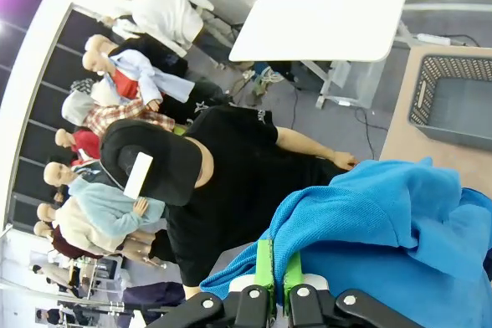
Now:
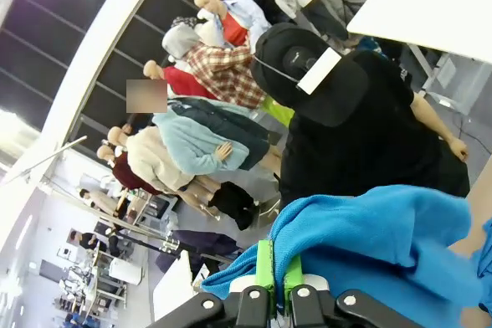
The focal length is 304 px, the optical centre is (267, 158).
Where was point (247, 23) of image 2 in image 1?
[135, 75]
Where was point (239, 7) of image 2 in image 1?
[125, 61]
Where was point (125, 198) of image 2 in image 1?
[75, 267]
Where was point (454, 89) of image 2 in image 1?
[352, 86]
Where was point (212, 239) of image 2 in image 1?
[162, 289]
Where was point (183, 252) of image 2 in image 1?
[135, 311]
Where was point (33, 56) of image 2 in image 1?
out of view
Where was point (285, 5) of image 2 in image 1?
[174, 44]
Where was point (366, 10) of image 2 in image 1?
[244, 34]
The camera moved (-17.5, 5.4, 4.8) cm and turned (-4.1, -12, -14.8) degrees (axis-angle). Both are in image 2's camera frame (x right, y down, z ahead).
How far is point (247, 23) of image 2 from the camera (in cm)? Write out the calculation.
In image 1: (135, 75)
Lens distortion: too large to triangulate
Estimated depth ≈ 203.6 cm
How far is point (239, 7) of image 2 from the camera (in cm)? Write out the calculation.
In image 1: (125, 61)
Lens distortion: too large to triangulate
Estimated depth ≈ 202.3 cm
